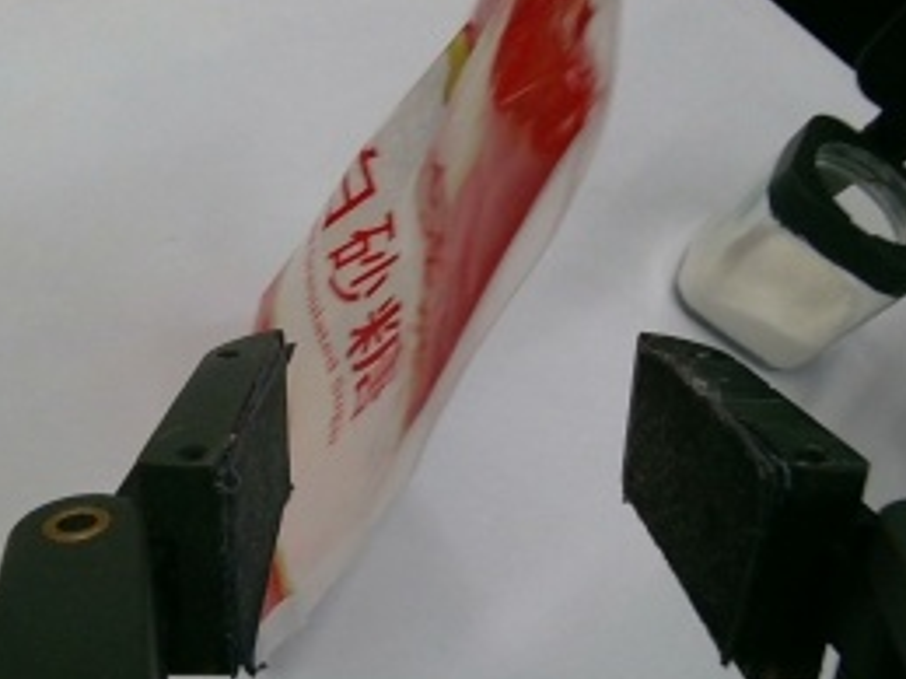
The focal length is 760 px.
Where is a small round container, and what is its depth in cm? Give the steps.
Pixel: (830, 243)
Opposite edges: (734, 338), (902, 169)
Apparent size = √((902 − 734)² + (338 − 169)²) = 238 px
True size ≈ 10.0 cm
Depth = focal length × true size / apparent size = 760 × 10.0 / 238 = 31.9 cm
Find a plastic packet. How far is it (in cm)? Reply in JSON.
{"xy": [386, 295], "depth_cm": 16.6}
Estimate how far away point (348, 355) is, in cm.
17.3
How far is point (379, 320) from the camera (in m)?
0.17
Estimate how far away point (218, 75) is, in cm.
34.2
